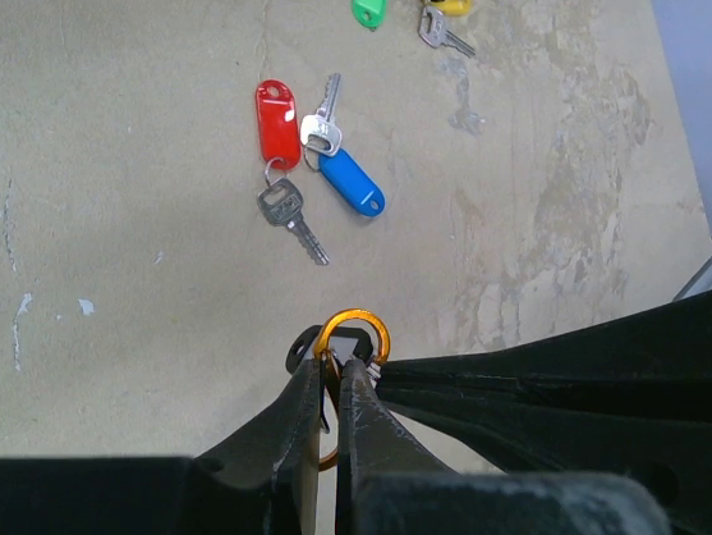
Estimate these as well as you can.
So how far away from us is the spot at (304, 469) in this picture? Use m. Answer in JSON.

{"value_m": 0.075}

Relative to the camera, is the spot at (36, 291) nearer than the spot at (656, 30)? Answer in JSON.

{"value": true}

Tell which is farther away: the spot at (32, 133) or the spot at (183, 110). Answer in JSON.

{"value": "spot at (183, 110)"}

distance the spot at (36, 291) and the spot at (304, 469)
Use m. Answer in JSON.

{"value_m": 0.177}

In this image, which is closer: the spot at (546, 46) or the spot at (55, 405)? Answer in JSON.

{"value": "spot at (55, 405)"}

